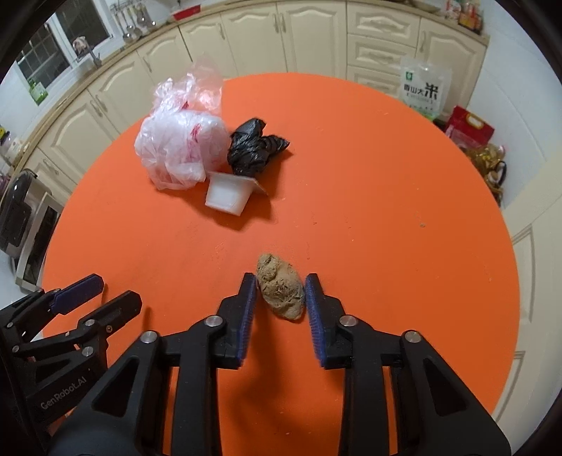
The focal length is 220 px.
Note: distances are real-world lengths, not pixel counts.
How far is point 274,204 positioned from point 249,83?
204 mm

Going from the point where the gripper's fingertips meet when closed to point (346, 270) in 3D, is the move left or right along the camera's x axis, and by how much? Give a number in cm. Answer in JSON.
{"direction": "right", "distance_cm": 4.2}

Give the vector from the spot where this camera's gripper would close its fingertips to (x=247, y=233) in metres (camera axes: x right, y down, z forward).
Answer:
(-0.024, -0.032, 0.025)

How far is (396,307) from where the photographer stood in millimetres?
116

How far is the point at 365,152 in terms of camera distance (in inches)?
6.64

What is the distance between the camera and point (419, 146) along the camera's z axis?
0.538 ft

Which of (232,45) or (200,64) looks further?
(232,45)

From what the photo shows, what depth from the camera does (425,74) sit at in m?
0.763

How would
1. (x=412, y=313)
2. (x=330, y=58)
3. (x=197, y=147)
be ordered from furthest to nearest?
1. (x=330, y=58)
2. (x=197, y=147)
3. (x=412, y=313)

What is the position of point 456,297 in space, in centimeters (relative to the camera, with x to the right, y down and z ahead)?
(12.4, 5.0, 10.8)

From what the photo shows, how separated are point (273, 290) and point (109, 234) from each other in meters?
0.194

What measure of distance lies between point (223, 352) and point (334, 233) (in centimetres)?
10.4

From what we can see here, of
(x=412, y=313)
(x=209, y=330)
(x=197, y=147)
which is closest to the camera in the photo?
(x=209, y=330)

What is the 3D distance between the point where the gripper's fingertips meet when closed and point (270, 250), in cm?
2.7

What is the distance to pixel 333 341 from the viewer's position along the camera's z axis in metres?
0.072

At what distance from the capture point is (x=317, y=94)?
8.46 inches

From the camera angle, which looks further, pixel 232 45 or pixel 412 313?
pixel 232 45

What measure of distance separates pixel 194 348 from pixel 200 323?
1.4 centimetres

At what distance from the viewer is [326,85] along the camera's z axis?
0.222 meters

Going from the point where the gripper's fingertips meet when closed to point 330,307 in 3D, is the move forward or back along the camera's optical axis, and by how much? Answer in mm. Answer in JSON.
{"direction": "back", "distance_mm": 39}

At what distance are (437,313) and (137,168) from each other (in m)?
0.323

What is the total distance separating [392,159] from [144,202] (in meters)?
0.237

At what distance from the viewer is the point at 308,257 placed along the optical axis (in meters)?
0.140

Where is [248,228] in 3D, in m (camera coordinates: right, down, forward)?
(-0.022, 0.001, 0.156)

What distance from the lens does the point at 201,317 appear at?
13.4cm

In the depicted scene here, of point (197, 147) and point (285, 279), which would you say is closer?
point (285, 279)

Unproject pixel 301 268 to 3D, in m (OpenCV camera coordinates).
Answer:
(0.014, 0.027, 0.138)
